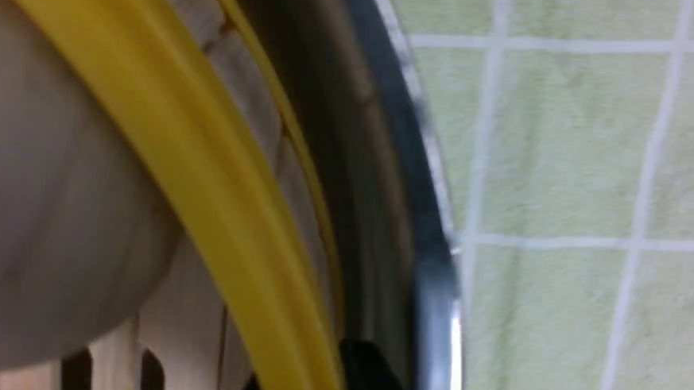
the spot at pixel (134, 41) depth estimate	6.0 cm
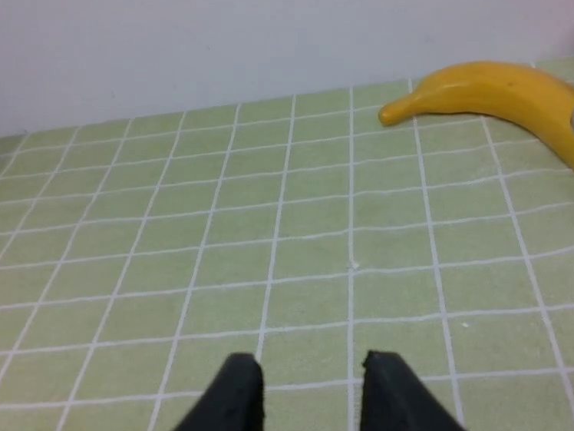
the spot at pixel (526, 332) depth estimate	32.5 cm
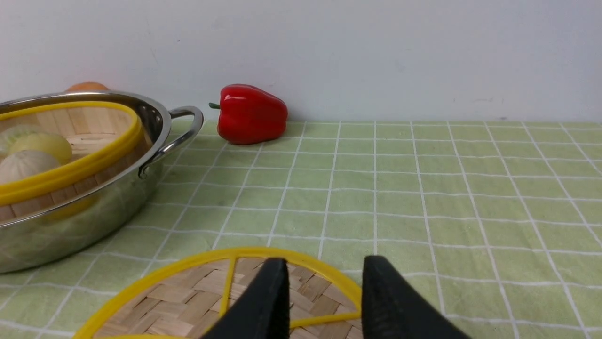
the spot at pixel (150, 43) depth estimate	57.4 cm
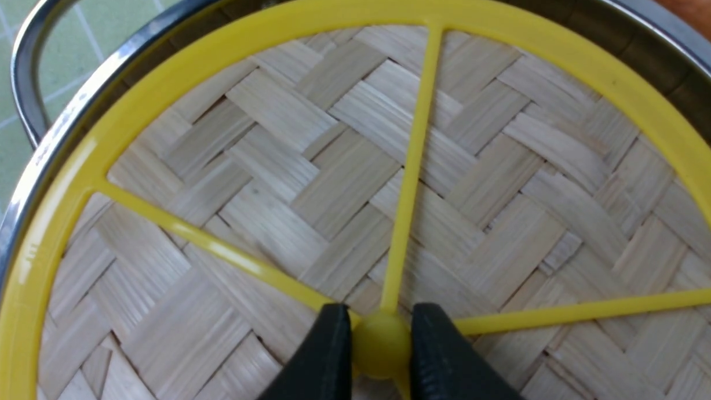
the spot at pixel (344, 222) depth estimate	14.0 cm
